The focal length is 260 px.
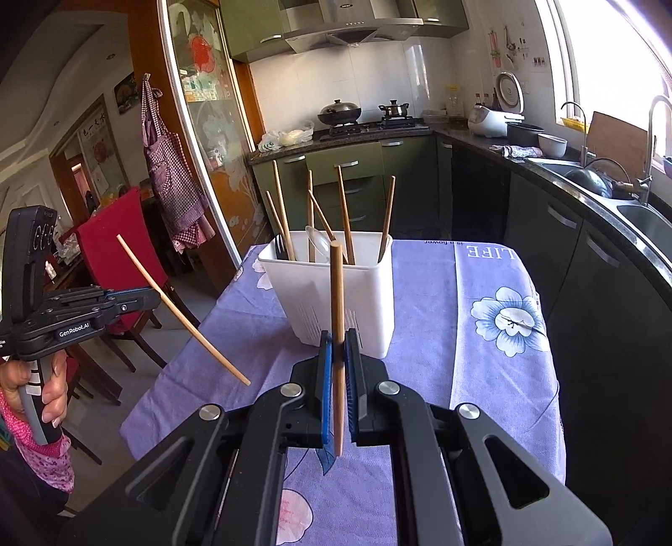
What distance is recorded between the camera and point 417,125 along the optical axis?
5.086 feet

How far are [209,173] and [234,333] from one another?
42.96 inches

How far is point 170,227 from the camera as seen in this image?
121.0 cm

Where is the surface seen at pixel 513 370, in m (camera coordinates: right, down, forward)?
(0.233, 0.120, 0.261)

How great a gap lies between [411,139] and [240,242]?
1.265 metres

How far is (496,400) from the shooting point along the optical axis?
0.238m

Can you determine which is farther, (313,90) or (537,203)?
(313,90)

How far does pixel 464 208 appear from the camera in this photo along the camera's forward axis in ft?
4.223

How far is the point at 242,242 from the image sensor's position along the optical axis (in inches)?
58.01

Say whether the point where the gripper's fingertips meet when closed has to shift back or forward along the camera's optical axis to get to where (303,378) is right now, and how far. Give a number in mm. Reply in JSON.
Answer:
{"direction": "back", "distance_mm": 40}

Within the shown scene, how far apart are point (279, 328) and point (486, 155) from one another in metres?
1.044

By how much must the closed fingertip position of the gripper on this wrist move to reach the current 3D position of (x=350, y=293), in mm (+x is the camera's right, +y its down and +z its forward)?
(15, -20, 131)

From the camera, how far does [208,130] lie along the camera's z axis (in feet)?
3.726

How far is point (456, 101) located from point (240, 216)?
76.68 inches

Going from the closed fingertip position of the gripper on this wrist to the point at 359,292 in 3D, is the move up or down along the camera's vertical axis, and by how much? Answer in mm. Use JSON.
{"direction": "up", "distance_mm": 22}

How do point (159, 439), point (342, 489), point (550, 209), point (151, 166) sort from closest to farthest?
point (342, 489) → point (159, 439) → point (550, 209) → point (151, 166)

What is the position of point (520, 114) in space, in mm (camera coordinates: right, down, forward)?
(1040, -910, 938)

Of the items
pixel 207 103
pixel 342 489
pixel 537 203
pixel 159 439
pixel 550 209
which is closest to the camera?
pixel 342 489

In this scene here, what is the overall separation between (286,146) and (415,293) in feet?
5.586

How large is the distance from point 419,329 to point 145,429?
459mm

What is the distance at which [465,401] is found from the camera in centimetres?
25.7

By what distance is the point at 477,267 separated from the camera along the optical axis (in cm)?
43.1

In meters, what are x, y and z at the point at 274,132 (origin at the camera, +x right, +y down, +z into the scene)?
(-0.448, -1.087, 1.698)

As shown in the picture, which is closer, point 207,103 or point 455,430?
point 455,430

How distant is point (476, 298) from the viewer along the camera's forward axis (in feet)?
1.226

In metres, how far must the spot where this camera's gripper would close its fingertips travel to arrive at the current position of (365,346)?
0.197

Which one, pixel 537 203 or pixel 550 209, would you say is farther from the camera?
pixel 537 203
